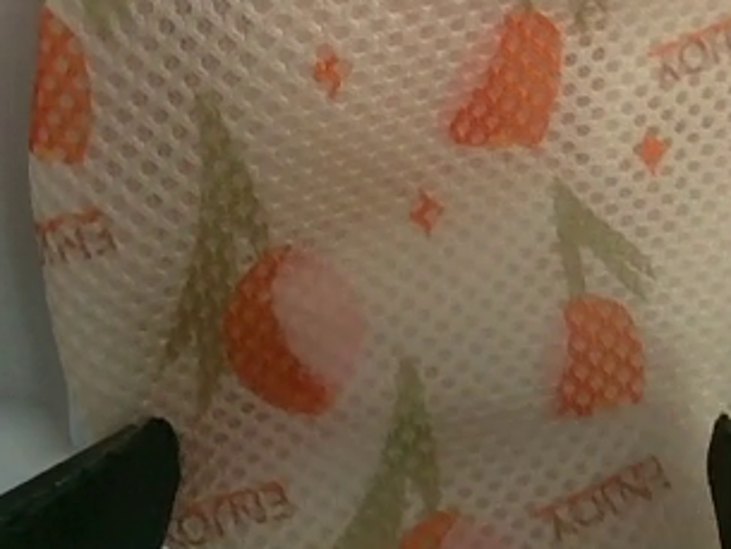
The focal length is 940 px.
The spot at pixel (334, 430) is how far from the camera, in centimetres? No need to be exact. 15
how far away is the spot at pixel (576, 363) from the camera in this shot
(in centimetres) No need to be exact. 15
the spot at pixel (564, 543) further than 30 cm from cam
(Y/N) N
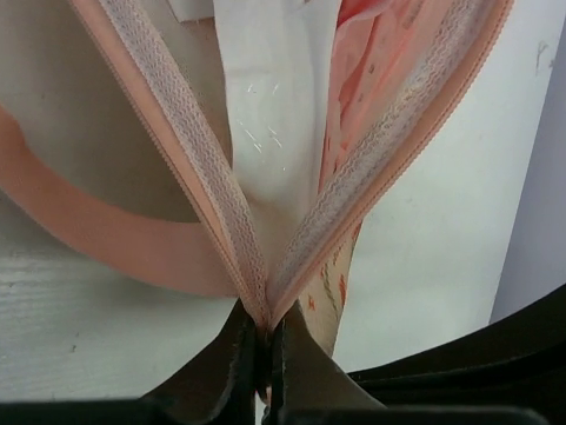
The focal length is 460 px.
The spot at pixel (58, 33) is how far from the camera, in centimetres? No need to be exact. 16
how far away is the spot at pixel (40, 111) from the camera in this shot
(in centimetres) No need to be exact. 16
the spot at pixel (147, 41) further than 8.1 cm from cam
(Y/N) Y
